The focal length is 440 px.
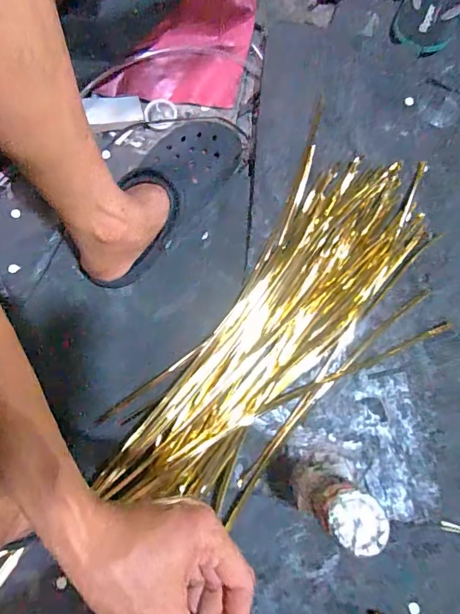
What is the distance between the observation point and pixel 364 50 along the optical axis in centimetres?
61.7

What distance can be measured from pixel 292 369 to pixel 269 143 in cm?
30.2

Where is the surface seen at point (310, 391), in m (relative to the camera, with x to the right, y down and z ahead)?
(0.092, 0.094, 0.574)

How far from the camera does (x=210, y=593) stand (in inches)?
13.06

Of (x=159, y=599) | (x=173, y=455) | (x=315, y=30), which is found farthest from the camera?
(x=315, y=30)

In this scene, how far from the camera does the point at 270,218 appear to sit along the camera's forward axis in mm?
575

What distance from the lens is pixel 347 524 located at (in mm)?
406

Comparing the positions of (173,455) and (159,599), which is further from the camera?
(173,455)

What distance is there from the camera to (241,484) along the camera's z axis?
552 millimetres

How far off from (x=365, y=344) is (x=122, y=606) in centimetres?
39.4

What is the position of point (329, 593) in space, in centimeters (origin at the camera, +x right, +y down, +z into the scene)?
(10.1, 30.1, 54.4)

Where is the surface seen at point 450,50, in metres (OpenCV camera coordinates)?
(0.310, -0.372, 0.627)

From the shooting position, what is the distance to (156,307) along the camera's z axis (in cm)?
58.2

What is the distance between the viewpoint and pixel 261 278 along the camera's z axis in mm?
577

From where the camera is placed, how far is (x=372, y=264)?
1.912 ft

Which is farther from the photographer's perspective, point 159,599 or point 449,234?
point 449,234

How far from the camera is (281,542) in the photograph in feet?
1.810

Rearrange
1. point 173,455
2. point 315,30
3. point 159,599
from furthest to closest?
1. point 315,30
2. point 173,455
3. point 159,599

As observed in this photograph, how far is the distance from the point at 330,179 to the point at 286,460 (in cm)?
35.2

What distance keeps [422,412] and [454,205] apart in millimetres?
268

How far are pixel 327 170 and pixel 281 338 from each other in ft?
0.749

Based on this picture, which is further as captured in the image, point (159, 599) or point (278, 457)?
point (278, 457)

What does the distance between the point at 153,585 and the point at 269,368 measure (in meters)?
0.321
